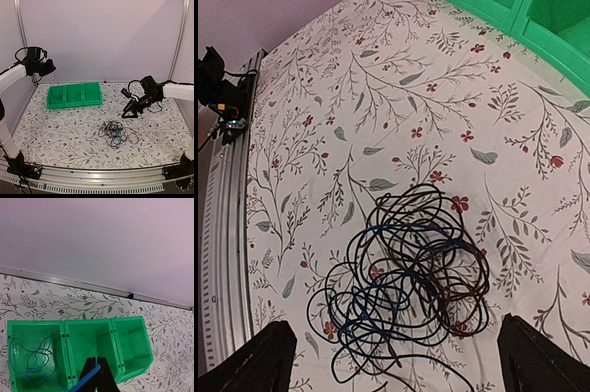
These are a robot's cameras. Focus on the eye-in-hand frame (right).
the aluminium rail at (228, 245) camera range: 14.1 inches.
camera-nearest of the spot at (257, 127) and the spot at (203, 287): The spot at (203, 287).
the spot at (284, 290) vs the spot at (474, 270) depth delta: 3.0 inches.
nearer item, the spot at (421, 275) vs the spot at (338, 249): The spot at (421, 275).
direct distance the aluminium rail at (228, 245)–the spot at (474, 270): 13.6 inches.
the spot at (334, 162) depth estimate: 12.6 inches.
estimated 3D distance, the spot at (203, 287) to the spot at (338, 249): 10.8 inches.
